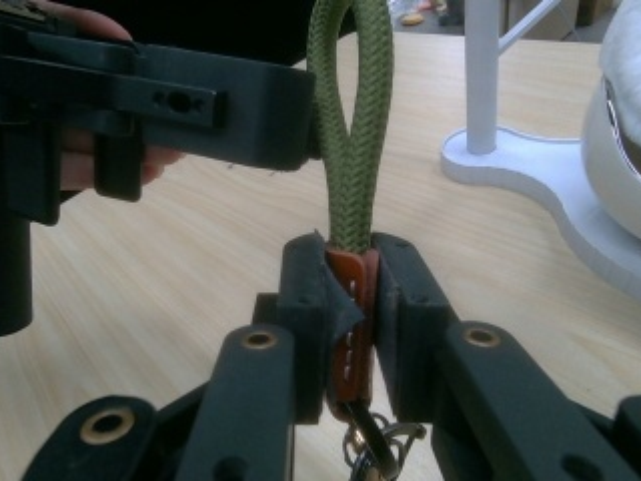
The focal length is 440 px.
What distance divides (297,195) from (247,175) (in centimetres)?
6.6

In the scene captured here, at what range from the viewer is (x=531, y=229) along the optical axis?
26.9cm

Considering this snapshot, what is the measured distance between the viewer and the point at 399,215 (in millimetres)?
307

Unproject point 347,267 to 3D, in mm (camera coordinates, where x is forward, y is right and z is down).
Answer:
(82, 5, 5)

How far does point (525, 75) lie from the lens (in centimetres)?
41.2

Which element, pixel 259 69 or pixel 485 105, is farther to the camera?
pixel 485 105

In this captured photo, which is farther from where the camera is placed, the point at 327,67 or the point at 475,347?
the point at 327,67

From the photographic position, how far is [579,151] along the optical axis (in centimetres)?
29.0

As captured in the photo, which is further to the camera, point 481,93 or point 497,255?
point 481,93

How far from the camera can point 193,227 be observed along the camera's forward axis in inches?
13.85

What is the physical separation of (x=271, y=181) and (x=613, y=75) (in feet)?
0.821

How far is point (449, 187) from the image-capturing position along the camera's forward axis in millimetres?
316

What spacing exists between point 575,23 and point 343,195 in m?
2.257

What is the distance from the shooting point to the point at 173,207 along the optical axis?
38.1cm

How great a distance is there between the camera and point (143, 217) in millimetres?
381

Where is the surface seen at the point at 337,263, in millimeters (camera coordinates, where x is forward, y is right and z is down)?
(84, 3, 4)

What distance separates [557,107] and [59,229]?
0.452 m

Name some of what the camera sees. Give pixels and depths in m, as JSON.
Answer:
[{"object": "small metal clip", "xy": [373, 441], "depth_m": 0.084}]
